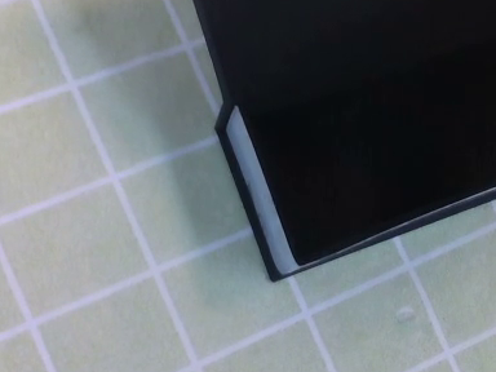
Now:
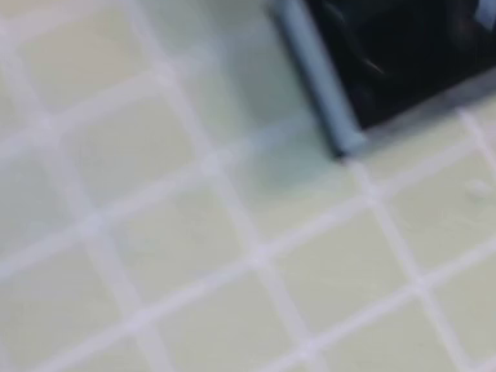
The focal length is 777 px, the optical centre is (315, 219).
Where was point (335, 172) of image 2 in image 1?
[271, 288]
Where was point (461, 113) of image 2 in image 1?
[392, 239]
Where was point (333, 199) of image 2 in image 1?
[269, 315]
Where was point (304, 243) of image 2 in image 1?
[237, 358]
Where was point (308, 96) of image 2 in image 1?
[251, 213]
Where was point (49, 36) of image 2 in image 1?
out of view
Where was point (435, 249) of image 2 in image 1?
[362, 370]
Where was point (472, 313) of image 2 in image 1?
out of view
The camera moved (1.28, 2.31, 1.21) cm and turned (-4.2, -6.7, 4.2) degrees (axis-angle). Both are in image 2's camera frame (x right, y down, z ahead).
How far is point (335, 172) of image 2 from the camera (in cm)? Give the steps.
Same point in image 1: (271, 288)
Lens distortion: small
Without the rotation = (271, 288) rotated by (4.2, 6.7, -4.2) degrees = (365, 231)
Shift in y = 231 − 172 = 59 px
Pixels from centre = 231 − 219 = 12 px
Depth = (focal length × move down − pixels from centre × move ahead) / shift = (777 × 2.31 − 12 × 1.21) / 59 = (1794.87 − 14.52) / 59 = 1780.35 / 59 = 30.2 cm
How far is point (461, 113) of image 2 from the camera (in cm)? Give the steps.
Same point in image 1: (392, 239)
Lens distortion: small
Without the rotation = (392, 239) rotated by (4.2, 6.7, -4.2) degrees = (485, 173)
Shift in y = 173 − 113 = 60 px
Pixels from centre = 173 − 219 = -46 px
Depth = (focal length × move down − pixels from centre × move ahead) / shift = (777 × 2.31 − (-46) × 1.21) / 60 = (1794.87 − (-55.66)) / 60 = 1850.53 / 60 = 30.8 cm
